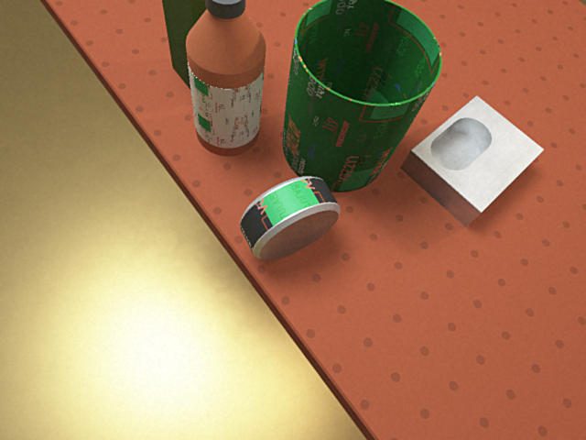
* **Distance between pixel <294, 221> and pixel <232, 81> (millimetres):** 126
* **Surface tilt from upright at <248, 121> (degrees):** 0
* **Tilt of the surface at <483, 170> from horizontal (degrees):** 0
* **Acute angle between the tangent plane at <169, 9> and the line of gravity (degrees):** 0
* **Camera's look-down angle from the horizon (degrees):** 63
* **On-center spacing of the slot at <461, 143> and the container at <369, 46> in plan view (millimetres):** 126
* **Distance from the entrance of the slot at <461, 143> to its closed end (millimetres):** 26
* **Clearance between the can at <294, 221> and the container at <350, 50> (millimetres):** 23
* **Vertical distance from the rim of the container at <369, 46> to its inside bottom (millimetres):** 132
